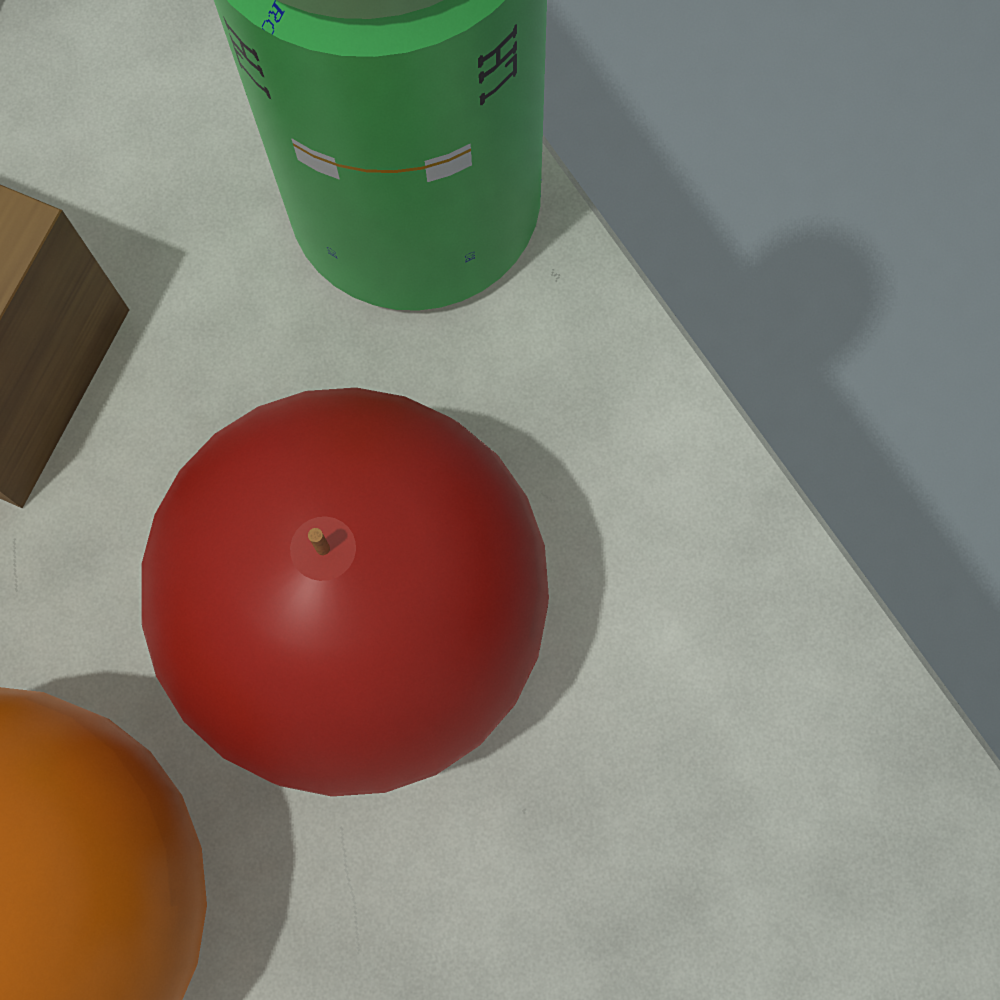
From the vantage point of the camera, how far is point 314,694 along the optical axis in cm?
25.7

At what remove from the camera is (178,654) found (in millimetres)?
266

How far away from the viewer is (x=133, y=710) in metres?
0.325

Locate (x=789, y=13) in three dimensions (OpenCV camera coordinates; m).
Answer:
(0.216, -0.363, 1.079)

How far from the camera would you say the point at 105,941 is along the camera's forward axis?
0.819 ft

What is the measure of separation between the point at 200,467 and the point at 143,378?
80mm

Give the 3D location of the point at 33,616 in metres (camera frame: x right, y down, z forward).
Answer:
(-0.107, 0.027, 0.331)

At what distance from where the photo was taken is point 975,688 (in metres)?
0.948

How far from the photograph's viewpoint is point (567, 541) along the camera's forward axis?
334 millimetres

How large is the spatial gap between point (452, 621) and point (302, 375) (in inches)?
4.20

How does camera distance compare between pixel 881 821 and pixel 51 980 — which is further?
pixel 881 821

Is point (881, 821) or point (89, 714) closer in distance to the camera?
point (89, 714)

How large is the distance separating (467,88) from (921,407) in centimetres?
80.0

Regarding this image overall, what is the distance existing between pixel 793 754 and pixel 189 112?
8.45 inches

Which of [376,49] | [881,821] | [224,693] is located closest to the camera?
[376,49]

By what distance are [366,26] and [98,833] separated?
14.5cm

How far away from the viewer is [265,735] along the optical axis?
26.3 cm

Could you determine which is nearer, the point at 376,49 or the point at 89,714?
the point at 376,49

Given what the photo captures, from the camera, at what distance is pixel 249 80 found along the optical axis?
0.880 ft

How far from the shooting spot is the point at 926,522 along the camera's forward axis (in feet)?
3.207

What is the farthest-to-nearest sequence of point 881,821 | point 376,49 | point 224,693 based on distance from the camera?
point 881,821 → point 224,693 → point 376,49

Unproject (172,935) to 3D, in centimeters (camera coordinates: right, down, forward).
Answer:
(-6.0, 7.9, 26.3)
